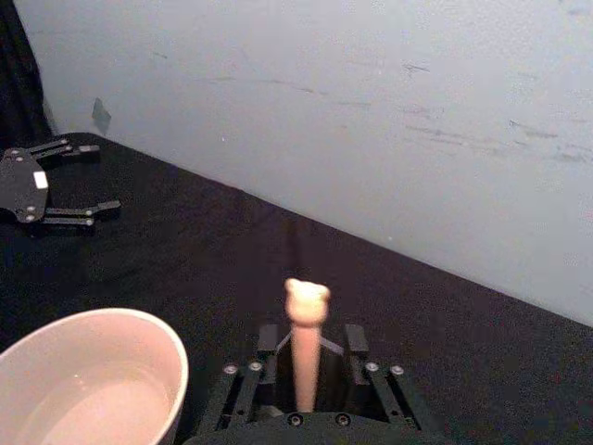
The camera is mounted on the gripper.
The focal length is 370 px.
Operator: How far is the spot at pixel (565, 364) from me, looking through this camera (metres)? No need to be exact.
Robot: 0.33
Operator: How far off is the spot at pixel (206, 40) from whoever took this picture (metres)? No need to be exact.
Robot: 0.51
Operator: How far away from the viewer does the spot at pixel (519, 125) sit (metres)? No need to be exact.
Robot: 0.34
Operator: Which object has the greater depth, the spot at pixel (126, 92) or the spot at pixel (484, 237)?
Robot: spot at pixel (126, 92)
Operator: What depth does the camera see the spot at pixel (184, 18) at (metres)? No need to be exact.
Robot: 0.51
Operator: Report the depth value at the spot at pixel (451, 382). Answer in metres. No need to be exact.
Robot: 0.32
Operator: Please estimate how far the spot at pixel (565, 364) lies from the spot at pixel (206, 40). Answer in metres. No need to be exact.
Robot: 0.56
